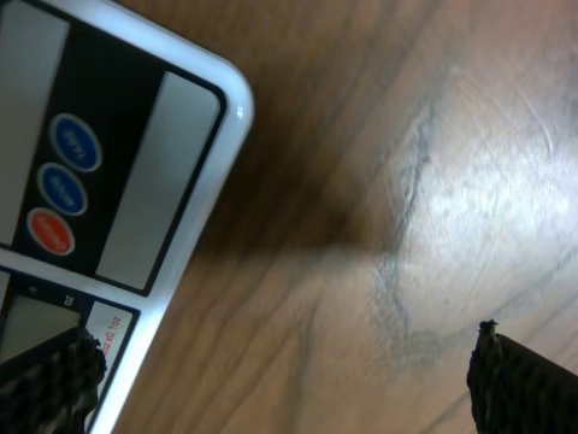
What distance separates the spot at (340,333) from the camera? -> That's 0.144 m.
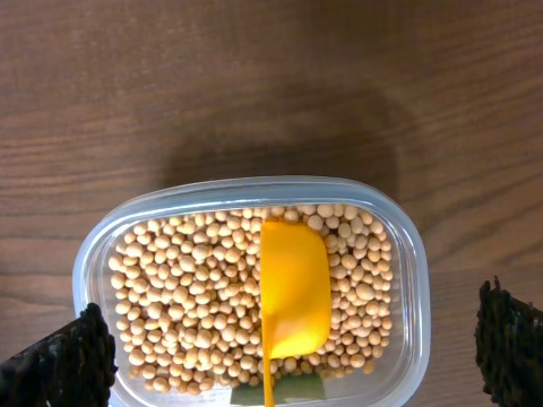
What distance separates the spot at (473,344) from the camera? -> That's 0.239 m.
